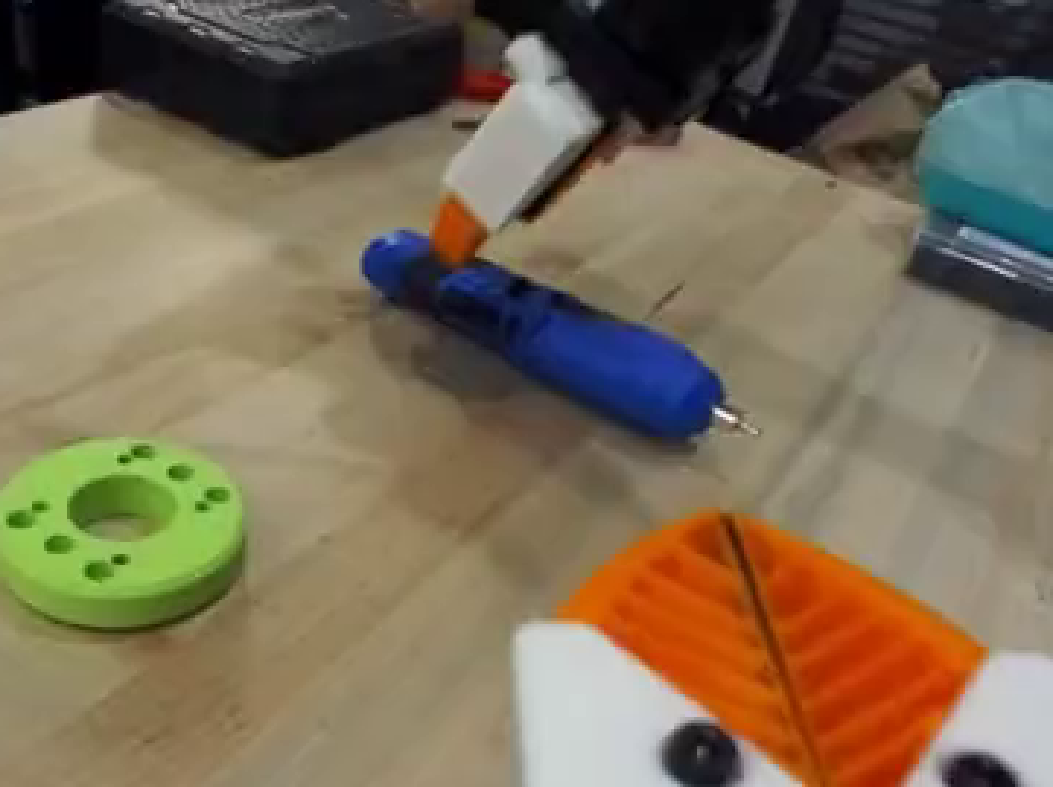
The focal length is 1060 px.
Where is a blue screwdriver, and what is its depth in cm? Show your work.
Pixel: (602, 359)
Edges: (373, 240), (754, 436)
Apparent size = √((754 - 373)² + (436 - 240)²) = 428 px
Actual size ≈ 22.4 cm
Depth = focal length × actual size / apparent size = 1060 × 22.4 / 428 = 55.5 cm
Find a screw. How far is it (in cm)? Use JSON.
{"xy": [698, 747], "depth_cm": 11.2}
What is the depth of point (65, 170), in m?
0.64
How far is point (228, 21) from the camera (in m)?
0.72
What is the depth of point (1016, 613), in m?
0.47
